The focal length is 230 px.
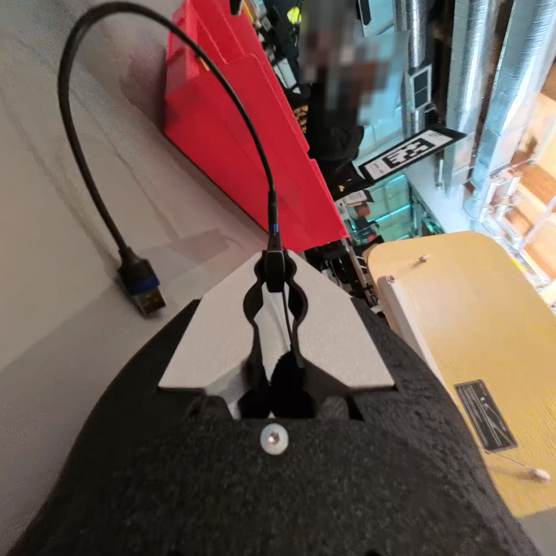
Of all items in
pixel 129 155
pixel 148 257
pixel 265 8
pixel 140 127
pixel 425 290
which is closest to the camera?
pixel 148 257

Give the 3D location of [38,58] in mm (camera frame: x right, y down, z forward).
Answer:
(-135, -124, 131)

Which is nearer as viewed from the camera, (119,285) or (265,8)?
(119,285)

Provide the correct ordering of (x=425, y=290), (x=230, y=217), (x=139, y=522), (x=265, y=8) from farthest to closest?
(x=265, y=8) > (x=425, y=290) > (x=230, y=217) > (x=139, y=522)

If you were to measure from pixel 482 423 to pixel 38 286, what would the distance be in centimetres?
41.0

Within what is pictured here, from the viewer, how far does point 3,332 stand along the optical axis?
7.9cm

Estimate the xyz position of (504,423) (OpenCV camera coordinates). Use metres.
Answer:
(0.262, 0.168, 0.270)

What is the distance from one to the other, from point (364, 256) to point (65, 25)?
268.7 cm

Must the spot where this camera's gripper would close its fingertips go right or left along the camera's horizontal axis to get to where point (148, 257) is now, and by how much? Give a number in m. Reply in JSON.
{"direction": "left", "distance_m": 0.080}

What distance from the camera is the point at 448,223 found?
16.031ft

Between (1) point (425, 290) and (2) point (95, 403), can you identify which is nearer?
(2) point (95, 403)

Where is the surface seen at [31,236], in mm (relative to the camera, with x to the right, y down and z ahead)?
(-102, -17, 97)

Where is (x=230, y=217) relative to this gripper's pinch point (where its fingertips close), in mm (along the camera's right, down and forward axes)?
(-54, -55, 117)

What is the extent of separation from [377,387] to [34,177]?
0.535 ft

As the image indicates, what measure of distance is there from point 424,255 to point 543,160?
16.035ft

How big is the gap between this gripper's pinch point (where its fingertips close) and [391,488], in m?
0.124

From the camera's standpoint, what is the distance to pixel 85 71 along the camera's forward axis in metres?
0.158

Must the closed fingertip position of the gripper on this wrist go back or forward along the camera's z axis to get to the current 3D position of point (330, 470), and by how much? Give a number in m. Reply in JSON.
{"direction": "back", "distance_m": 0.107}

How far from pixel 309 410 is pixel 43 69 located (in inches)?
12.25

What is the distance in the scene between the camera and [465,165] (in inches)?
167.61

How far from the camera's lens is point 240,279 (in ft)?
0.349

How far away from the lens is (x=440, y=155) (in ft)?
15.381

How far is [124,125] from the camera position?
17.2 centimetres

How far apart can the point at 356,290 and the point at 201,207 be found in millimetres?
2341

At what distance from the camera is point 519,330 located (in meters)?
0.322

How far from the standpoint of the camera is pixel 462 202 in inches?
192.52

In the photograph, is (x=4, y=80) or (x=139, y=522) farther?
(x=4, y=80)
